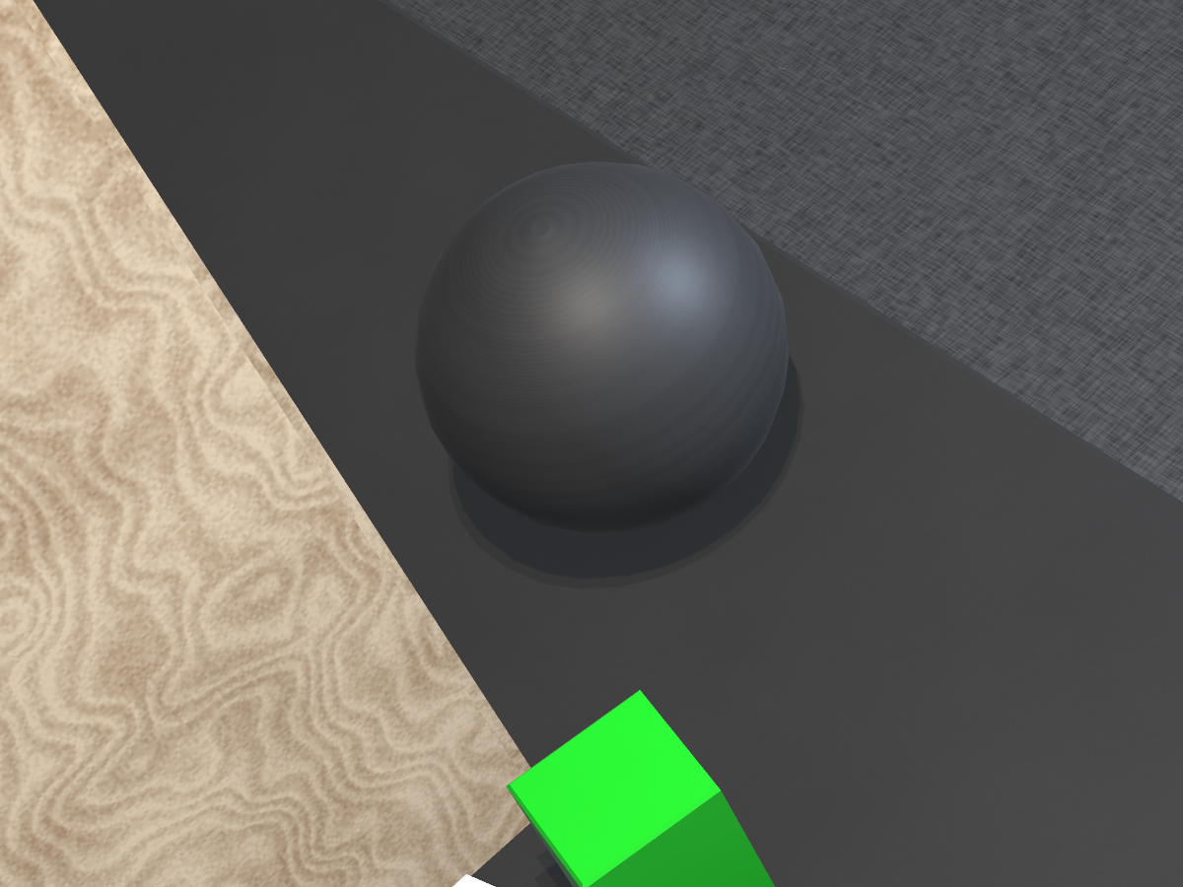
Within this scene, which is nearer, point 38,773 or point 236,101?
point 38,773

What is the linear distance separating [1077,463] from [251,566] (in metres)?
0.172

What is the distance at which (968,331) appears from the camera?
5.267ft

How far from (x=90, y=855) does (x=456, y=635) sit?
0.390 feet

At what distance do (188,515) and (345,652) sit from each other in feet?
0.164

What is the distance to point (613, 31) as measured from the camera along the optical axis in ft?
6.029

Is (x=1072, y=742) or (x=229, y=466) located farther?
(x=1072, y=742)

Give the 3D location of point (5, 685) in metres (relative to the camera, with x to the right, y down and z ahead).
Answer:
(-0.090, 0.037, 0.463)

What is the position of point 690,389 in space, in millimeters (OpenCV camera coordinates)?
(18, -10, 547)

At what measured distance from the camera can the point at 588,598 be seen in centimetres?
58.9

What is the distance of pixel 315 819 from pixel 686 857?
65 millimetres

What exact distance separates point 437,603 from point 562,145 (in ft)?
0.400

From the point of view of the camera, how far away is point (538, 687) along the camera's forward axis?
58.0cm

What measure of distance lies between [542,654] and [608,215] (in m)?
0.090

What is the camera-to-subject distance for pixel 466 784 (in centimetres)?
54.4

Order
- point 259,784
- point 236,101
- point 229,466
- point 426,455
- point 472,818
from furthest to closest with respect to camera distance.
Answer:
point 236,101 → point 426,455 → point 472,818 → point 259,784 → point 229,466

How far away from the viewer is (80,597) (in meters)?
0.463

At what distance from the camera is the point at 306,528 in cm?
48.6

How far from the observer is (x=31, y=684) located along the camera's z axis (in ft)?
1.529

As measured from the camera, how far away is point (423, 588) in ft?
1.982

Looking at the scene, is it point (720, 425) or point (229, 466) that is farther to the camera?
point (720, 425)

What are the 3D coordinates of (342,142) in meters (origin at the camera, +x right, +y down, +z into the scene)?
(-0.057, -0.069, 0.692)

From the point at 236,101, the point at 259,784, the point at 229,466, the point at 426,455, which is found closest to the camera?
the point at 229,466
